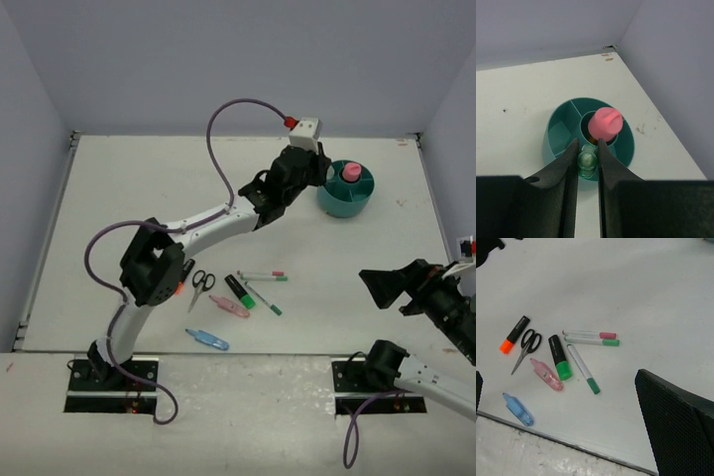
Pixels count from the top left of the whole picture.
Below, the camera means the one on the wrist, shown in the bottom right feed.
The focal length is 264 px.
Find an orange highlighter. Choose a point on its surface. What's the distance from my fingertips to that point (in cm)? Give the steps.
Where the fingertips would meet: pixel (558, 370), depth ≈ 14.9 cm
Orange highlighter: pixel (514, 334), depth ≈ 64.3 cm
Forward = object depth - fingertip depth = 64.3 - 14.9 = 49.4 cm
Right of the fingertips ≈ -11.2 cm
Down from the fingertips ≈ -2.9 cm
Distance = √(forward² + right² + down²) = √(49.4² + (-11.2)² + (-2.9)²) = 50.7 cm
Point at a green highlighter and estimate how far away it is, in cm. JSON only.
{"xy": [560, 357], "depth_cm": 53.9}
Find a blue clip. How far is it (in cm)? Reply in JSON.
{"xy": [519, 408], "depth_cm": 55.3}
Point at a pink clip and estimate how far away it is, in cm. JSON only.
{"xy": [546, 374], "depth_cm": 54.7}
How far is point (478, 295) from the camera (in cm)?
82.8
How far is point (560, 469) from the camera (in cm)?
46.0
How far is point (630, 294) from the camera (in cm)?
51.4
